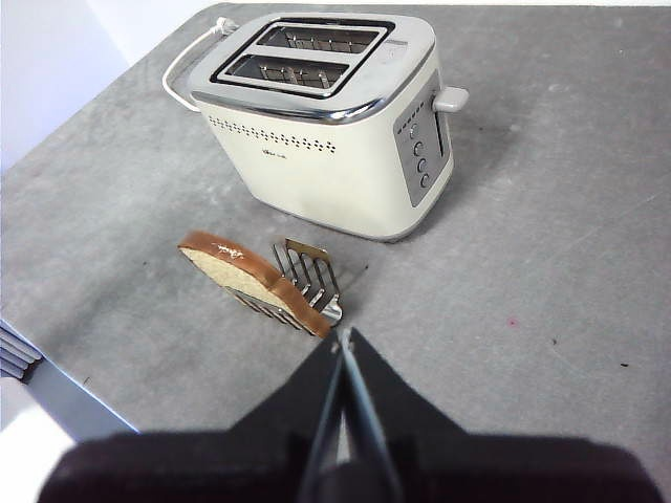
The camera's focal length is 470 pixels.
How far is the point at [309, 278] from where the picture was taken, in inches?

20 in

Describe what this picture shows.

A robot gripper is above a grey surface with a cream and silver two-slot toaster and a slice of bread standing by a slotted metal utensil.

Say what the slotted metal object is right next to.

the slice of bread

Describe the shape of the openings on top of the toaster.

They are long, narrow rectangles.

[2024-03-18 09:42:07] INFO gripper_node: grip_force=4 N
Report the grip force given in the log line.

The logged grip force is 4 N.

